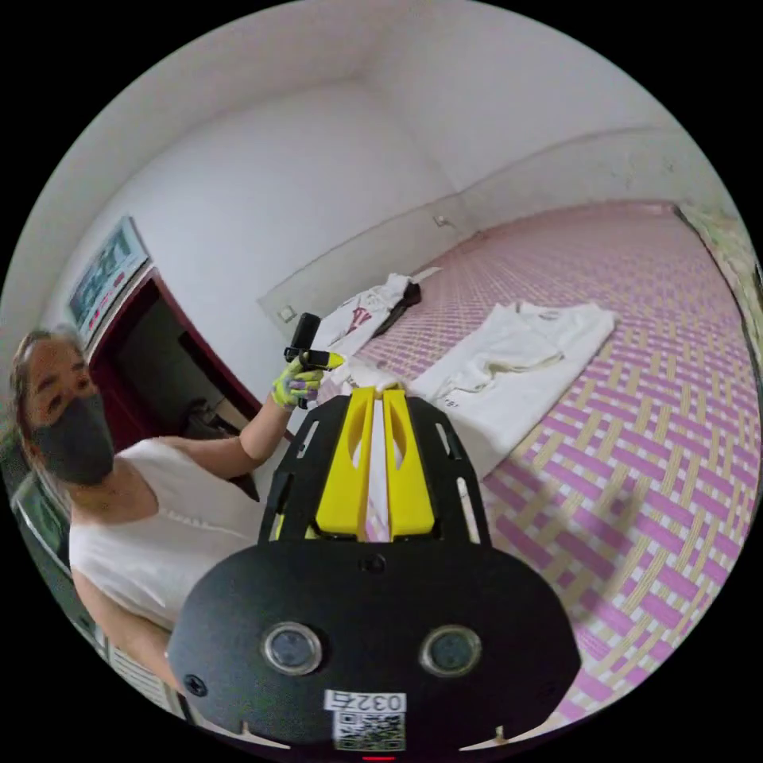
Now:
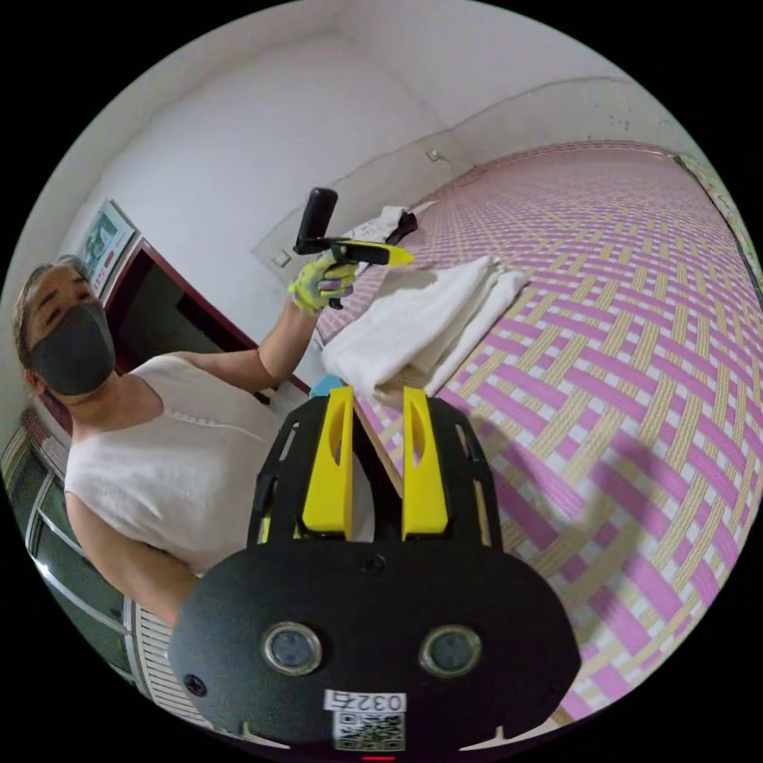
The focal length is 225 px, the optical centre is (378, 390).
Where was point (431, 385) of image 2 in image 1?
hidden
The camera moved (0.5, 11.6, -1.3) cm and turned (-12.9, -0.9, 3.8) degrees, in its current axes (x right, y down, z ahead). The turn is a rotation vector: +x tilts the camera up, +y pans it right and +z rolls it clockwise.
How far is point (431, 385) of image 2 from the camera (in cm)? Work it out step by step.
Same point in image 1: hidden, so can't triangulate
Estimated depth ~ 27.2 cm
